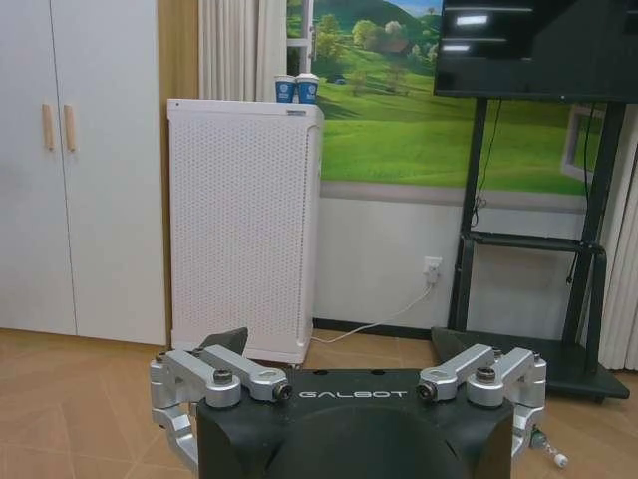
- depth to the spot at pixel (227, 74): 171 cm
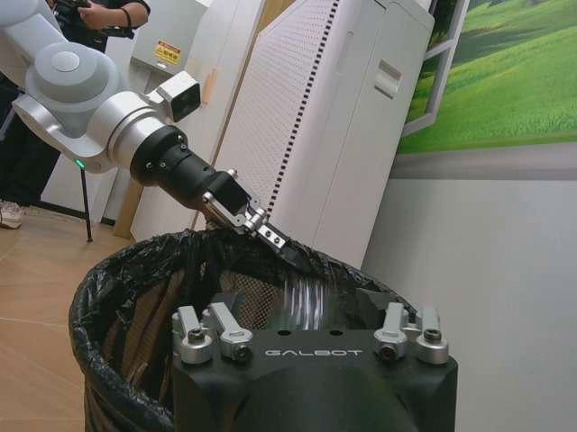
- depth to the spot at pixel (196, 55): 225 cm
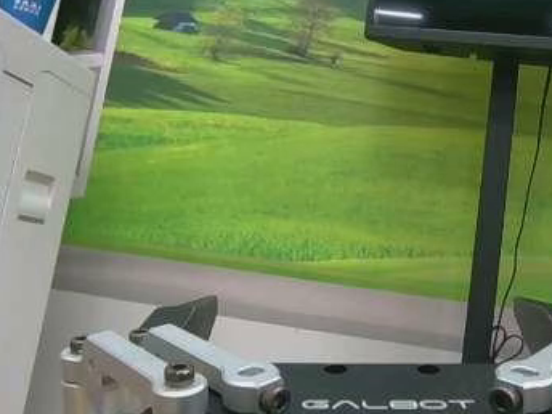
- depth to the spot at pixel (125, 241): 121 cm
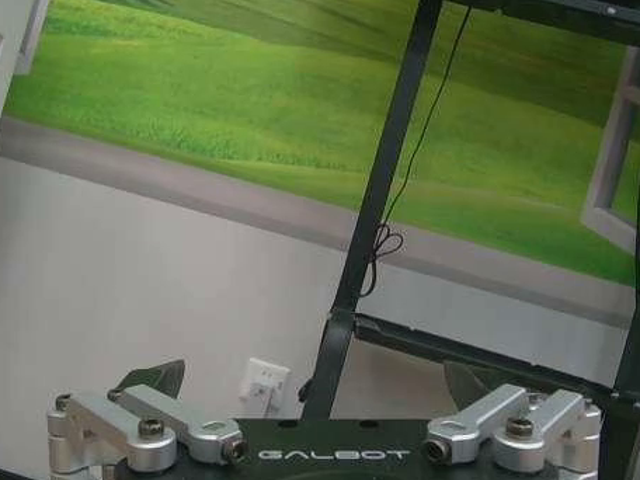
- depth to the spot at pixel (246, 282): 110 cm
